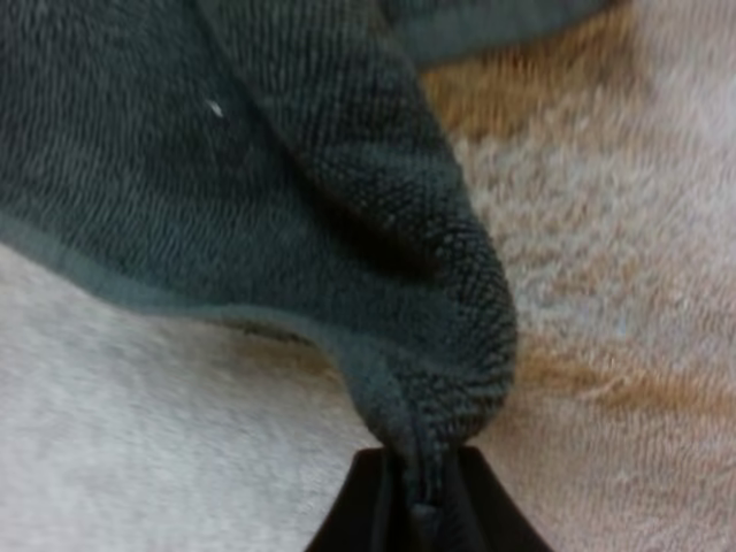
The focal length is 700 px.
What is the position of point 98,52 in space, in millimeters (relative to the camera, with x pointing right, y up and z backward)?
(-62, 52, -157)

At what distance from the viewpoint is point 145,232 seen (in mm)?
164

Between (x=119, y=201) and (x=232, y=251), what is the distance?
0.096ft

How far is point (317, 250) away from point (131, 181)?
0.05 metres

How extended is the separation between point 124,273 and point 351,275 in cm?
5.4

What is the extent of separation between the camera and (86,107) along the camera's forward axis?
161 millimetres

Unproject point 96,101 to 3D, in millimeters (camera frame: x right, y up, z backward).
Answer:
(-64, 42, -160)

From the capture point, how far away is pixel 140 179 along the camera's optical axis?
16.3 centimetres

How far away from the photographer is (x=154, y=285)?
0.538ft

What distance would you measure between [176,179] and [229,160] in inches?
0.54

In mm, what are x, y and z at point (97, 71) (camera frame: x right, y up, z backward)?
(-62, 48, -158)

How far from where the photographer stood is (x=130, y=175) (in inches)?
6.43

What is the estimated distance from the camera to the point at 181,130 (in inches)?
6.23

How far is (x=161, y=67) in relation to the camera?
15.5 cm

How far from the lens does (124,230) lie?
0.17 meters

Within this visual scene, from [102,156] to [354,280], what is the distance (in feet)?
0.21

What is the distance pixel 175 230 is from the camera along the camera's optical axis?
164 millimetres

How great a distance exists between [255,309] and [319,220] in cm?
2.6
